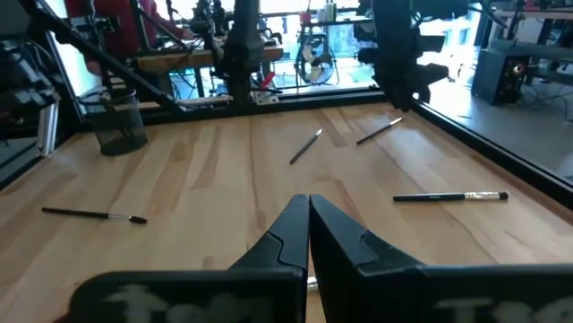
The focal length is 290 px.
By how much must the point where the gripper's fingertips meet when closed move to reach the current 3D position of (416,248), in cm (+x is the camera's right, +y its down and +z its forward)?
(12.2, 7.0, 18.2)

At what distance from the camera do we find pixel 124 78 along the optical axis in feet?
1.943

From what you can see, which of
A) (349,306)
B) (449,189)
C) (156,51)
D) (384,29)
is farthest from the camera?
(156,51)

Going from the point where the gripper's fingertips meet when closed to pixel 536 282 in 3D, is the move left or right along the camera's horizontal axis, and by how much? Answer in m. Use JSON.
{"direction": "right", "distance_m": 0.020}

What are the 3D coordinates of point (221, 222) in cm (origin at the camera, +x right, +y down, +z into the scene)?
(-7.4, 7.4, 34.3)

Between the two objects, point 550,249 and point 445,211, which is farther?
point 445,211

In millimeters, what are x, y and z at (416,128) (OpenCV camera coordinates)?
(247, -57, 545)

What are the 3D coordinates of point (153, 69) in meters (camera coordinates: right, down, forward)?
(-0.706, -0.483, 1.567)

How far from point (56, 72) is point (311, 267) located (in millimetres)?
620

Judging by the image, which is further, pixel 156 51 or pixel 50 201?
pixel 156 51

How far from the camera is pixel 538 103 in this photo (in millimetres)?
2889

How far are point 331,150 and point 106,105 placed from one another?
0.384m

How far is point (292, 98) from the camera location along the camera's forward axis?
0.708 meters

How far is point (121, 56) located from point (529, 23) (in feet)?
12.565

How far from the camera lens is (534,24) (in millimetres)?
2986

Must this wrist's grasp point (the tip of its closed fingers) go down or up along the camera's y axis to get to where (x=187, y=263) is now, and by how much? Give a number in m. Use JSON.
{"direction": "down", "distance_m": 0.085}

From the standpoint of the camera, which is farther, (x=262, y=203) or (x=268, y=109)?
(x=268, y=109)

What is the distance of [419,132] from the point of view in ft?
1.744

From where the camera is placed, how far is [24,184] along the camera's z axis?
1.456ft

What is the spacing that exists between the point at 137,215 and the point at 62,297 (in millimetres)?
115

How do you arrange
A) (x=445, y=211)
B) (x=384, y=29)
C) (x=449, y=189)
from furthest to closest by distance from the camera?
1. (x=384, y=29)
2. (x=449, y=189)
3. (x=445, y=211)

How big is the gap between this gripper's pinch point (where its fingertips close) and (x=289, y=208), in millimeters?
20

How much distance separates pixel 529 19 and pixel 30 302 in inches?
166.25

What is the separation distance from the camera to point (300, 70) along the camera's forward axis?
365.9 cm

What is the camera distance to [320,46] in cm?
407.8

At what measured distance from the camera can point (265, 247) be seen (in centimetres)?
6.7

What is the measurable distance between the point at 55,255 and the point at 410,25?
547 millimetres
